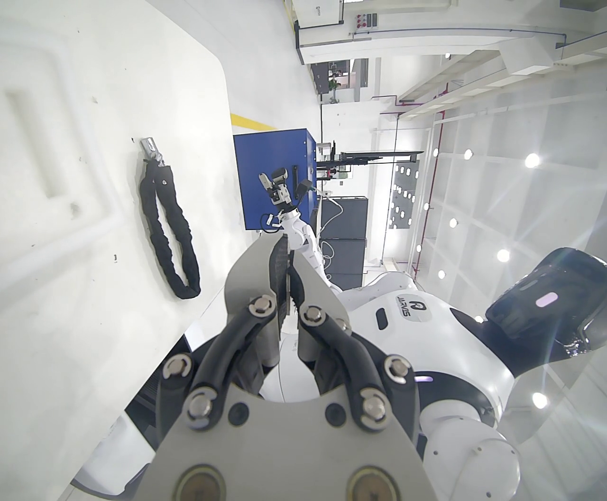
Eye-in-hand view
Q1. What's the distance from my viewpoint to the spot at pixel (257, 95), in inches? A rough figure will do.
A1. 103 in

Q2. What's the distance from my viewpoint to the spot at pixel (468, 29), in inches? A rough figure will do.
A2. 141 in

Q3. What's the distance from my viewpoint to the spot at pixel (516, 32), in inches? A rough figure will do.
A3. 131 in

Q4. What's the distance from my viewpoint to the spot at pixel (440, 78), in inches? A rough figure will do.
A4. 205 in

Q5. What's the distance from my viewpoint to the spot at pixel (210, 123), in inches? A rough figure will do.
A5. 23 in

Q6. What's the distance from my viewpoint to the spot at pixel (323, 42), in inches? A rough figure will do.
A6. 178 in

